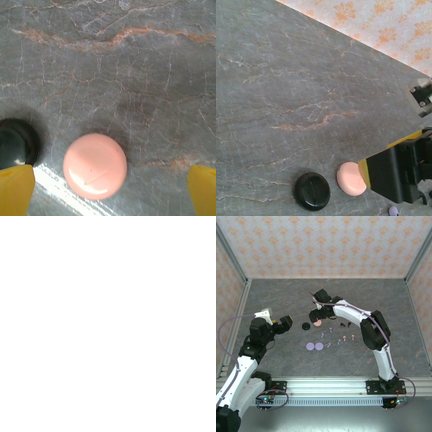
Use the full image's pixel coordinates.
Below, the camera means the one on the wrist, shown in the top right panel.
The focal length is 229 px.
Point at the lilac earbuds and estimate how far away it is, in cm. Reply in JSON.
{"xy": [394, 213], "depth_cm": 34.8}
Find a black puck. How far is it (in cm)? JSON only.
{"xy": [312, 191], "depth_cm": 28.6}
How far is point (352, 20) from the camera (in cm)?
57.2
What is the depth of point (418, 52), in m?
0.67
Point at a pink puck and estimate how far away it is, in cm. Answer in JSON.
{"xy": [350, 179], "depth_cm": 32.8}
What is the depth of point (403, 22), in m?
0.58
